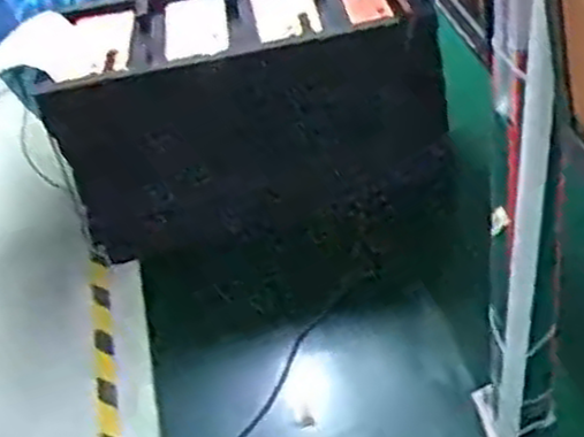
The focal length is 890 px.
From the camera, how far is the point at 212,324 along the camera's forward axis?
1.37 metres

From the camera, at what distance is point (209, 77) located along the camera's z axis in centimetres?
111.1

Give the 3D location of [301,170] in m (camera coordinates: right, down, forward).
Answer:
(0.013, -0.066, 1.241)

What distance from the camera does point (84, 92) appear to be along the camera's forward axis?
1143mm

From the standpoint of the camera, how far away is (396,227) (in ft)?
4.32

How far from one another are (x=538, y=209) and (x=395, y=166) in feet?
1.82

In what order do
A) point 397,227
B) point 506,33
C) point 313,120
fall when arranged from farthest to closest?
point 397,227 > point 313,120 > point 506,33

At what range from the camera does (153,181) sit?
1.22m

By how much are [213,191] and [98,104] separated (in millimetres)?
214

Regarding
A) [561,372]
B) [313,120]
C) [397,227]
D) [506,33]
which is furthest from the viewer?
[397,227]

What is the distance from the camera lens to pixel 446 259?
52.77 inches

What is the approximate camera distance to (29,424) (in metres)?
1.97

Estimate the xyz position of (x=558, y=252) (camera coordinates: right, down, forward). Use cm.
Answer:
(22.0, 2.8, 72.9)

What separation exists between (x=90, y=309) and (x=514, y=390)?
1.53m

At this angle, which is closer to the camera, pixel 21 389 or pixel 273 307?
pixel 273 307

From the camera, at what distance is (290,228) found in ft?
4.30

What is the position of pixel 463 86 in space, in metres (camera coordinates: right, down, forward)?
(0.222, -0.171, 1.140)

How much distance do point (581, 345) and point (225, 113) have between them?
557 millimetres

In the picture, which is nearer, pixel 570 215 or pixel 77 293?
pixel 570 215

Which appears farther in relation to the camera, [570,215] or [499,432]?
[499,432]

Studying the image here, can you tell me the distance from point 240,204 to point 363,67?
0.28 metres

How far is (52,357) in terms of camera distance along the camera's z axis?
213.8 centimetres

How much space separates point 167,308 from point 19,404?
0.85 meters
